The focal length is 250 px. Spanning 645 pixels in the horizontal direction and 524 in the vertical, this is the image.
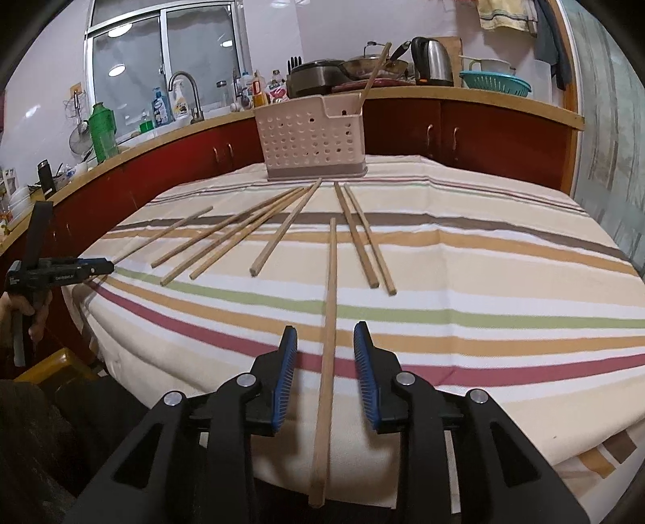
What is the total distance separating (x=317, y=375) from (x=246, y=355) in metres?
0.04

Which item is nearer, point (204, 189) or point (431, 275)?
point (431, 275)

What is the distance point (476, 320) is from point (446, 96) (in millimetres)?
658

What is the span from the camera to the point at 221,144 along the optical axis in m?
0.83

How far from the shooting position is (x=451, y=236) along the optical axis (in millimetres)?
206

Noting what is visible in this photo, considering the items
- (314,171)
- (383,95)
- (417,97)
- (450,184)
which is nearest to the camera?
(450,184)

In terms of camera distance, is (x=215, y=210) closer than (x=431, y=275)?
No

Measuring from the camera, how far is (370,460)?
8.2cm

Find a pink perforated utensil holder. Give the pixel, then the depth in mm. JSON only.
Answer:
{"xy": [312, 136], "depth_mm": 359}

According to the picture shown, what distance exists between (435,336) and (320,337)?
0.222 feet

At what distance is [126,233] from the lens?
0.37 meters

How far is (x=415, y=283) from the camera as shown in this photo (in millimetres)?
166

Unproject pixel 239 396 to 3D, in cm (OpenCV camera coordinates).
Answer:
(-2.6, 3.8, 6.6)

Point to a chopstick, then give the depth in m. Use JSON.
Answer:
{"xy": [329, 315], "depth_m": 0.154}

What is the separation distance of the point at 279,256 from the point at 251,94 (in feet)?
4.73

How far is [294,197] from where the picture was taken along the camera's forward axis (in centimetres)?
32.9

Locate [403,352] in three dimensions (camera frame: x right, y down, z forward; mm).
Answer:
(43, 44, 125)

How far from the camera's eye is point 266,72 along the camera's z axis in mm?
1107

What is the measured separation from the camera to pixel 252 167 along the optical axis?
66.2cm
